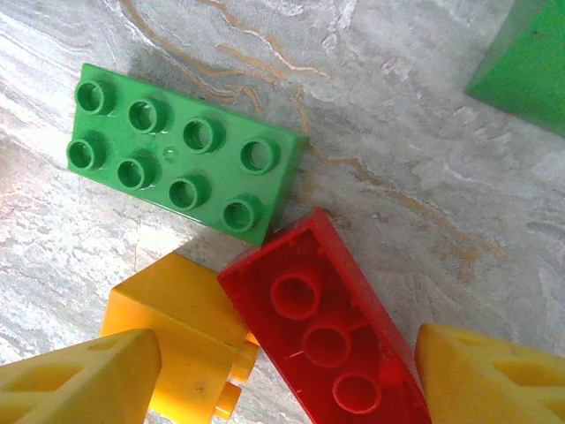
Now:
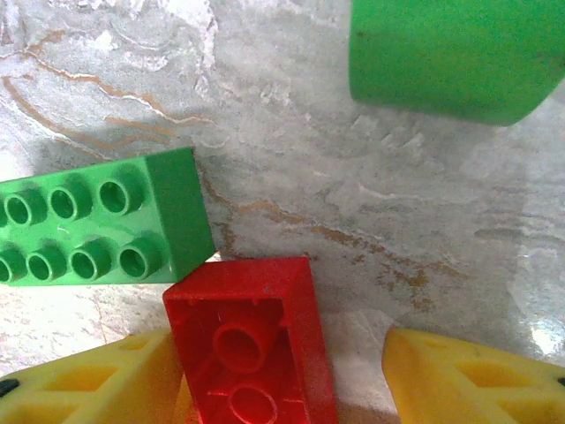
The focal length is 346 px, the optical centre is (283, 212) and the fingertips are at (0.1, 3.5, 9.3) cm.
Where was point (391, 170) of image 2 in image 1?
[476, 157]
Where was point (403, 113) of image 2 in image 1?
[500, 113]
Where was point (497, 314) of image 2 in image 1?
[524, 294]
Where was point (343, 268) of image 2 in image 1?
[407, 233]
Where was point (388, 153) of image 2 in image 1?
[478, 143]
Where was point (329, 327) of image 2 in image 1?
[377, 284]
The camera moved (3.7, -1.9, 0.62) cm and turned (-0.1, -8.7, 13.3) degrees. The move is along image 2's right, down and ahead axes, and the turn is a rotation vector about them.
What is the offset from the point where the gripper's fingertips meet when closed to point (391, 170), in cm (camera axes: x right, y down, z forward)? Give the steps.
Match in image 1: (476, 157)
Lens distortion: small
Corrected for the turn = (476, 157) rotated by (0.1, 8.7, -13.3) degrees = (531, 97)
Shift in x = 531 - 391 = 140 px
Pixels from centre = 531 - 283 = 248 px
Depth = (focal length · move right - pixels from centre · move ahead) / shift = (346 · 3.7 - 248 · 0.62) / 140 = (1280.2 - 153.76) / 140 = 1126.44 / 140 = 8.0 cm
Right of the camera = (x - centre x) · depth / focal length = (391 - 283) · 8.0 / 346 = 2.5 cm
Down from the camera = (y - centre y) · depth / focal length = (170 - 212) · 8.0 / 346 = -1.0 cm
From the fingertips = (right, down, depth) - fingertips = (2.5, -1.0, 8.0) - (0.1, 3.5, 9.3) = (2.4, -4.5, -1.3) cm
Between the fingers? no
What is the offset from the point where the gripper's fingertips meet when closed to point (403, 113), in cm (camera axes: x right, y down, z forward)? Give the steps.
Match in image 1: (500, 113)
Lens distortion: small
Corrected for the turn = (500, 113) rotated by (0.1, 8.7, -13.3) degrees = (548, 42)
Shift in x = 548 - 403 = 145 px
Pixels from centre = 548 - 283 = 265 px
Depth = (focal length · move right - pixels from centre · move ahead) / shift = (346 · 3.7 - 265 · 0.62) / 145 = (1280.2 - 164.3) / 145 = 1115.9 / 145 = 7.7 cm
Right of the camera = (x - centre x) · depth / focal length = (403 - 283) · 7.7 / 346 = 2.7 cm
Down from the camera = (y - centre y) · depth / focal length = (113 - 212) · 7.7 / 346 = -2.2 cm
From the fingertips = (right, down, depth) - fingertips = (2.7, -2.2, 7.7) - (0.1, 3.5, 9.3) = (2.6, -5.7, -1.6) cm
Between the fingers? no
